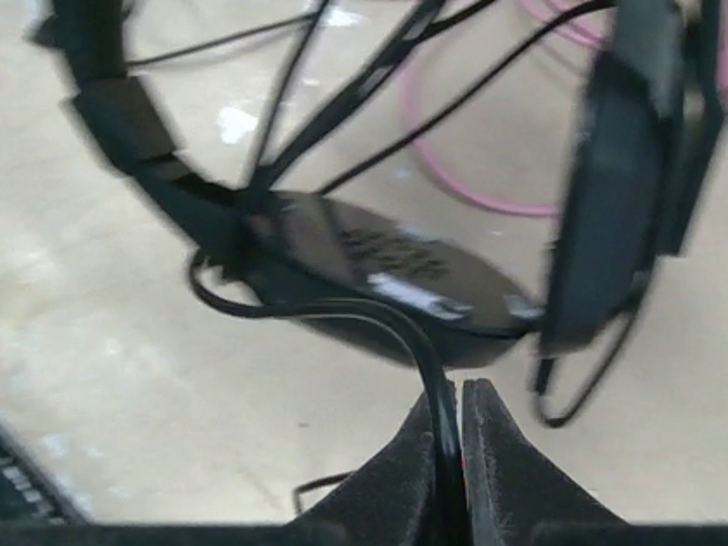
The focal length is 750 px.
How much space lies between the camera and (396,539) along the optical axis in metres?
0.07

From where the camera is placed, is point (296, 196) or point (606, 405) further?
point (606, 405)

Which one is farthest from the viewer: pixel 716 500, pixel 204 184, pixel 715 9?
pixel 716 500

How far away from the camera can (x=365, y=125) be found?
37.8cm

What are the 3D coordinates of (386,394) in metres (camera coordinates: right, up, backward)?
(0.012, -0.060, -0.369)

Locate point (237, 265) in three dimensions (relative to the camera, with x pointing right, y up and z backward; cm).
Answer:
(-3.4, 0.2, -21.8)

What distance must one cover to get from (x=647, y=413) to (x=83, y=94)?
0.28 meters

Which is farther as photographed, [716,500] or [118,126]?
[716,500]

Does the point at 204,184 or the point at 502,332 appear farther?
the point at 204,184

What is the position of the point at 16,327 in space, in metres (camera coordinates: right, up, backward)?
(-0.166, -0.027, -0.386)

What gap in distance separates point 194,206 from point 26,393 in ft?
0.70

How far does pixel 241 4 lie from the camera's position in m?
0.39

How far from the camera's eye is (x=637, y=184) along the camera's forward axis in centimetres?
18.9

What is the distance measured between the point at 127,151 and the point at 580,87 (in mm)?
236

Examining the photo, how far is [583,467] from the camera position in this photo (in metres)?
0.36

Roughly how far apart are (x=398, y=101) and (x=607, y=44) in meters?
0.20

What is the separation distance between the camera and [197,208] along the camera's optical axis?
21.9 centimetres

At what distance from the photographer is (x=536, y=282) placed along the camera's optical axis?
1.201 feet

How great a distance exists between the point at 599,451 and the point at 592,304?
18.6 cm

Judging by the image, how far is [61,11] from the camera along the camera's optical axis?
211 mm

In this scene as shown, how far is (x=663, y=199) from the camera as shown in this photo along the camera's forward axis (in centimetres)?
19.5

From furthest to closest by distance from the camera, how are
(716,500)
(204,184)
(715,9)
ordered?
(716,500)
(204,184)
(715,9)

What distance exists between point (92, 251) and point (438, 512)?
13.09 inches
